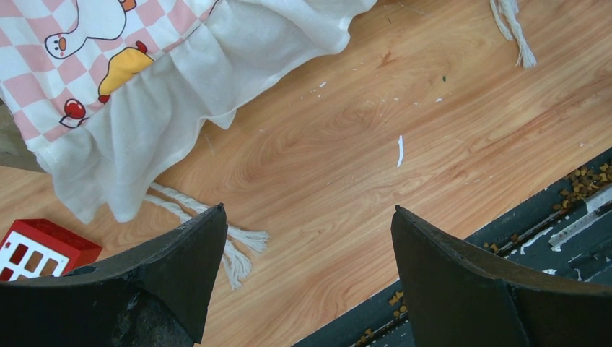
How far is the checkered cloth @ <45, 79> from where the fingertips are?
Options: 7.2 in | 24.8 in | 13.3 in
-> 7.2 in
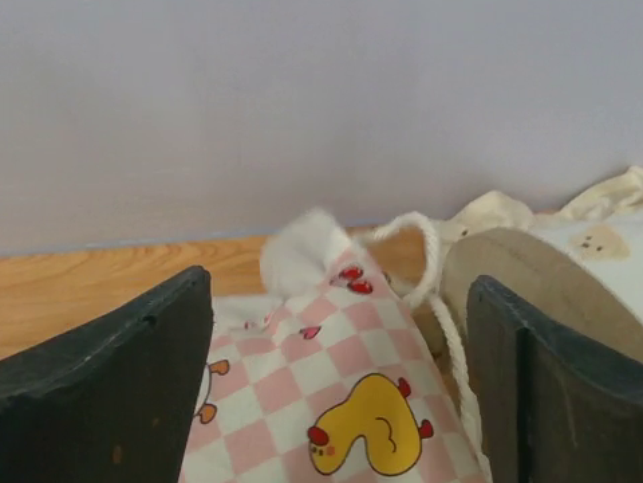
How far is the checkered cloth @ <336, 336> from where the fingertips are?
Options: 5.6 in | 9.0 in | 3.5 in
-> 3.5 in
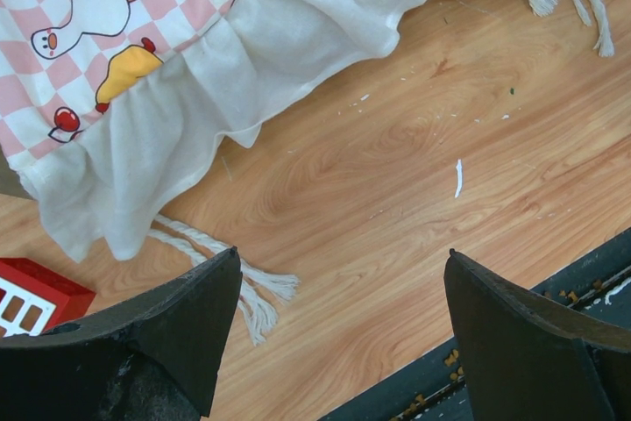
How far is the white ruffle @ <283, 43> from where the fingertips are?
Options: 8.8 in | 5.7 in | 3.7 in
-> 5.7 in
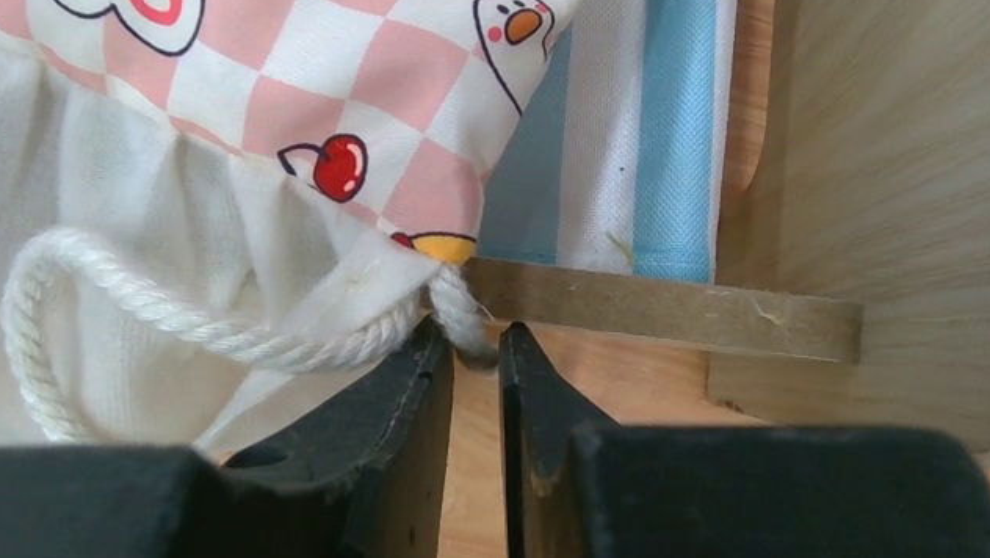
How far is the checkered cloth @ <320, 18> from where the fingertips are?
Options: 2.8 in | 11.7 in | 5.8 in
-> 2.8 in
